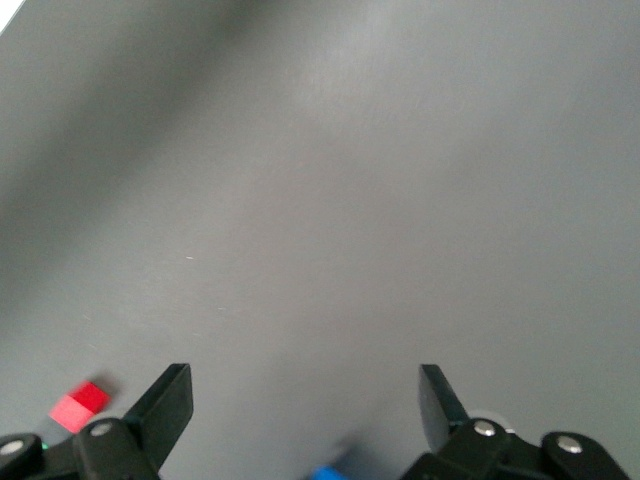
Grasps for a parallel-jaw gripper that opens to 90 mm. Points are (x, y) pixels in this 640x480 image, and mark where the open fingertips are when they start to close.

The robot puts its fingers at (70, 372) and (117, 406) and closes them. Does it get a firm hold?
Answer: No

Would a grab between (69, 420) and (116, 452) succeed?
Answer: No

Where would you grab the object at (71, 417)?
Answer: [[59, 391], [100, 423]]

